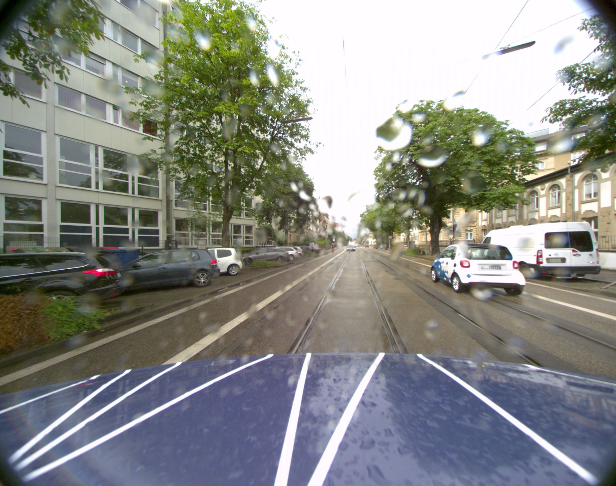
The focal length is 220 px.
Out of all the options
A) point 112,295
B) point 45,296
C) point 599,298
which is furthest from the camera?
point 599,298

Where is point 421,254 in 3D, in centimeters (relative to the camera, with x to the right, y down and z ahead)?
(1489, 127, 2882)

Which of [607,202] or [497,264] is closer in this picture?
[497,264]

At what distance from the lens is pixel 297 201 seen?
2450 centimetres

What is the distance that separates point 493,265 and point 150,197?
1998cm

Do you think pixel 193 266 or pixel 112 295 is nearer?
pixel 112 295

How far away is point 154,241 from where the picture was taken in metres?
16.1

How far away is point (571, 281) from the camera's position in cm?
942

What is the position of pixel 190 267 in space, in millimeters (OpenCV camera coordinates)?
(-4323, 804, 7849)

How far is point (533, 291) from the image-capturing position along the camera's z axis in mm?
5075

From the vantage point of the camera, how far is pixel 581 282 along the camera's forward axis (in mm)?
9266

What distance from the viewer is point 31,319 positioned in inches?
143

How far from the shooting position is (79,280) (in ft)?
15.9

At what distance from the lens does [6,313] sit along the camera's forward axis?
3524mm

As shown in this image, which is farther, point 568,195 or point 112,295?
point 568,195

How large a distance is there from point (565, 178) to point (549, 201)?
8.09 ft

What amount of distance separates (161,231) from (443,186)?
2875 centimetres

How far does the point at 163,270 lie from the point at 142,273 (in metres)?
0.59

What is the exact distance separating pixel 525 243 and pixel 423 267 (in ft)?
18.6

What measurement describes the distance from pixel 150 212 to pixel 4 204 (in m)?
7.28

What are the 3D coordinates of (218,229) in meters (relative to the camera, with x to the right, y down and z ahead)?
(-10.78, -1.85, 25.55)

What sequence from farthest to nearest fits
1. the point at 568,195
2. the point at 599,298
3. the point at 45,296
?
the point at 568,195 > the point at 599,298 > the point at 45,296

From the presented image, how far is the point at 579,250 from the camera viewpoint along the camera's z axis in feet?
28.9
